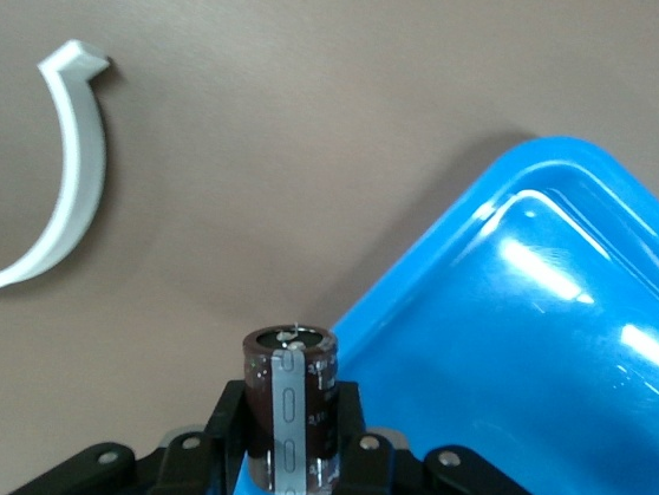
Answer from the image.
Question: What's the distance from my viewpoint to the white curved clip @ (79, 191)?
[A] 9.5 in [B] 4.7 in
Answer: [A] 9.5 in

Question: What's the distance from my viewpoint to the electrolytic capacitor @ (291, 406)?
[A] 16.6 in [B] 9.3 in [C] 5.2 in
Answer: [C] 5.2 in

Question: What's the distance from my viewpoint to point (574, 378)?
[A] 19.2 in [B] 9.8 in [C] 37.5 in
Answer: [B] 9.8 in

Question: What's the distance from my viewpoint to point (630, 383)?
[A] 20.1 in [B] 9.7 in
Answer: [B] 9.7 in

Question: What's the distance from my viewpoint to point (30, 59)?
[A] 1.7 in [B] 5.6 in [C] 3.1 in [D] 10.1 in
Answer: [D] 10.1 in

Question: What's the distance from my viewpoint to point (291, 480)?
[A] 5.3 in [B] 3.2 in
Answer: [A] 5.3 in

